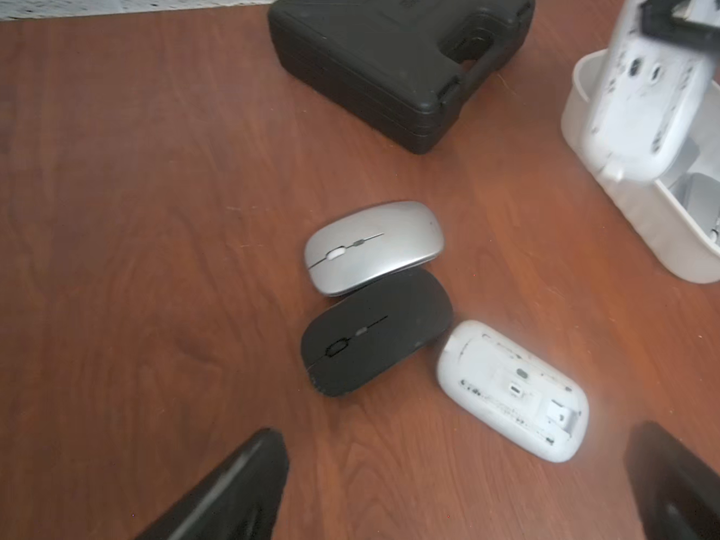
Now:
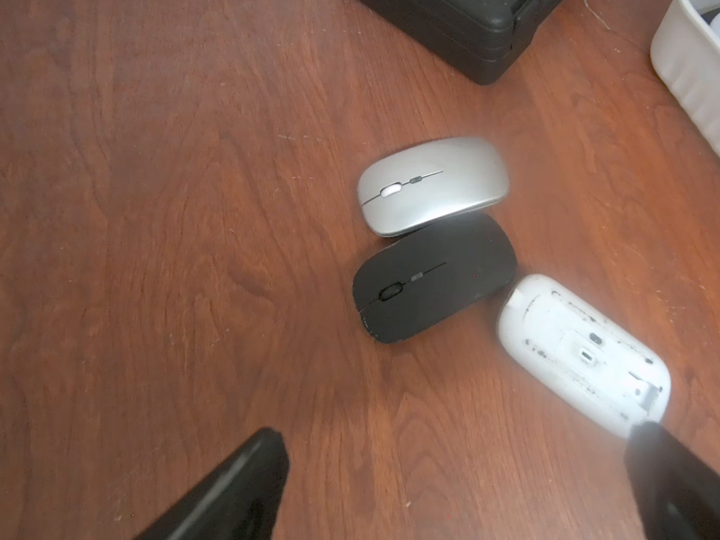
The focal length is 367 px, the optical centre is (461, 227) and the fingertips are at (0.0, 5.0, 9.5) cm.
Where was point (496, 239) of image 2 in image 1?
[433, 291]
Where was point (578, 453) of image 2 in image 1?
[515, 481]
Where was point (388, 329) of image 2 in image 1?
[335, 383]
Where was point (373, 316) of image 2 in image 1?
[320, 372]
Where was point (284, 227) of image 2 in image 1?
[232, 294]
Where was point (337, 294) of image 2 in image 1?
[285, 354]
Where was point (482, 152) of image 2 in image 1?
[419, 214]
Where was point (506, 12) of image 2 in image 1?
[433, 98]
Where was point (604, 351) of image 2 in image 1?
[529, 384]
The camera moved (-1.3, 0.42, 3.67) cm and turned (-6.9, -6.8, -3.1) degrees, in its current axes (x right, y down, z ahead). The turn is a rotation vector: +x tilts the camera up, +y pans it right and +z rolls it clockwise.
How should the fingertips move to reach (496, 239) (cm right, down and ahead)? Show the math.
Same point in image 1: (433, 291)
Lens distortion: small
Without the rotation = (433, 291) rotated by (6.9, 6.8, 3.1) degrees = (475, 246)
Disparity in x = 475 - 496 = -21 px
Pixels from centre = 475 - 461 = 14 px
Depth = (focal length * move right - pixels from centre * move ahead) / disparity = (367 * (-1.3) - 14 * 3.67) / (-21) = (-477.1 - 51.38) / (-21) = -528.48 / (-21) = 25.2 cm
Right of the camera = (x - centre x) * depth / focal length = (496 - 461) * 25.2 / 367 = 2.4 cm
Down from the camera = (y - centre y) * depth / focal length = (239 - 227) * 25.2 / 367 = 0.8 cm
Offset = (right, down, depth) - fingertips = (2.4, 0.8, 25.2) - (0.0, 5.0, 9.5) = (2.4, -4.2, 15.7) cm
Is that point where the fingertips would close? no
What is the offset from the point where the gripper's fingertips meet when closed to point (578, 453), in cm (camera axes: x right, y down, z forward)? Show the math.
Same point in image 1: (515, 481)
Lens distortion: small
Without the rotation = (515, 481) rotated by (6.9, 6.8, 3.1) degrees = (543, 428)
Disparity in x = 543 - 578 = -35 px
Pixels from centre = 543 - 461 = 82 px
Depth = (focal length * move right - pixels from centre * move ahead) / disparity = (367 * (-1.3) - 82 * 3.67) / (-35) = (-477.1 - 300.94) / (-35) = -778.04 / (-35) = 22.2 cm
Right of the camera ≈ 7.1 cm
Down from the camera ≈ 12.8 cm
Offset = (right, down, depth) - fingertips = (7.1, 12.8, 22.2) - (0.0, 5.0, 9.5) = (7.1, 7.8, 12.7) cm
Is that point where the fingertips would close? no
